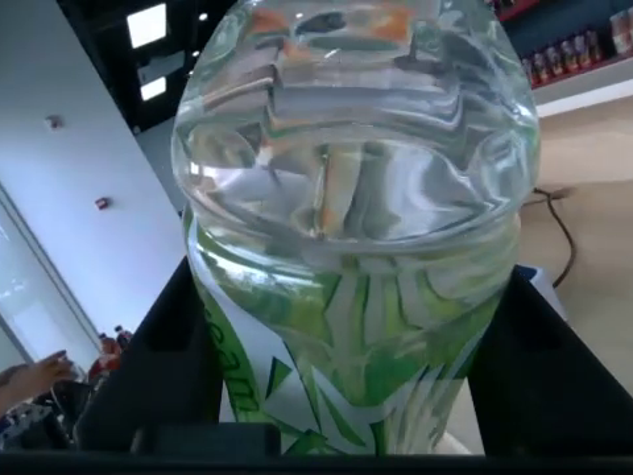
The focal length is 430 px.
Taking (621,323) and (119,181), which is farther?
(119,181)

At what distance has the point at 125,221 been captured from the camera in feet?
11.364

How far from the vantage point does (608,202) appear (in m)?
0.619

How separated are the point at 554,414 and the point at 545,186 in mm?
837

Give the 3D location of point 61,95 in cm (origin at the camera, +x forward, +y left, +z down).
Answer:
(330.9, 199.4, -110.9)

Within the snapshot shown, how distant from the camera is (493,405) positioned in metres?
0.085

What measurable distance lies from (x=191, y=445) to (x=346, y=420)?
3.3cm

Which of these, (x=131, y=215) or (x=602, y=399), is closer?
(x=602, y=399)

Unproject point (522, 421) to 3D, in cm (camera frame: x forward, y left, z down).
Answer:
(7.1, -3.4, 3.0)

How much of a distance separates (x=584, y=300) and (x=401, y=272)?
47.1 cm

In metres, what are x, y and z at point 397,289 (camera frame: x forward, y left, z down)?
(0.073, -0.013, 0.009)

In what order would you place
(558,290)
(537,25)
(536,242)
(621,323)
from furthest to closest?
(537,25)
(536,242)
(558,290)
(621,323)

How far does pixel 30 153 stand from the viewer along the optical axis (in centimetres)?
331.5

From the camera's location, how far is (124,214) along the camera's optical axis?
345.6 centimetres

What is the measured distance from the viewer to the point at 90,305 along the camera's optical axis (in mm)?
3467

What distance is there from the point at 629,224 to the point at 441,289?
0.591 metres

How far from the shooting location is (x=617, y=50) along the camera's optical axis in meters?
1.746

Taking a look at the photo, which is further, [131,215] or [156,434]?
[131,215]

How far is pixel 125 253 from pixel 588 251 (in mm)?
3513

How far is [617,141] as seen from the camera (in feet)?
2.106

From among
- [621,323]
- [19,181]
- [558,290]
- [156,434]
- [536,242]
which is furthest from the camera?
[19,181]

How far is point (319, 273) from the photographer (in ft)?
0.234
